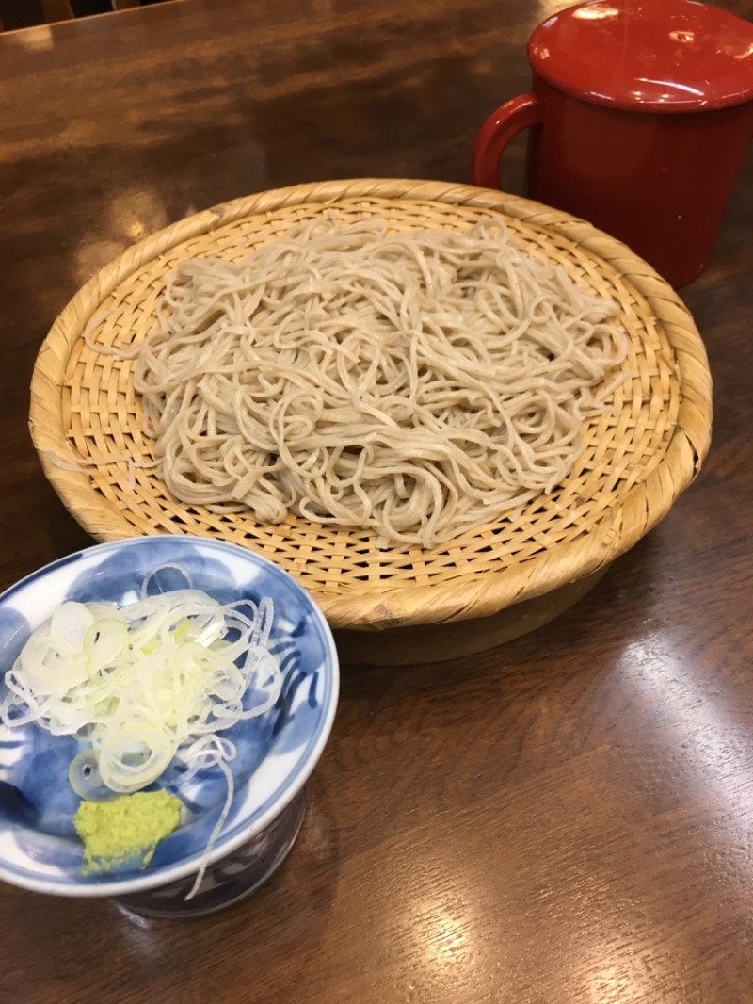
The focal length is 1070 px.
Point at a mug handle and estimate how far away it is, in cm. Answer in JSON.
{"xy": [502, 136], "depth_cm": 43.2}
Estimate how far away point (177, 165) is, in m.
0.55
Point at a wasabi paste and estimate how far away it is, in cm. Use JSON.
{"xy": [125, 828], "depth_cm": 25.5}
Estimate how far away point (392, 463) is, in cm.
37.0
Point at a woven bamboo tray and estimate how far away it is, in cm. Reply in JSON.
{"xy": [342, 561], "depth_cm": 35.1}
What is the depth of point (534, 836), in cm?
31.0
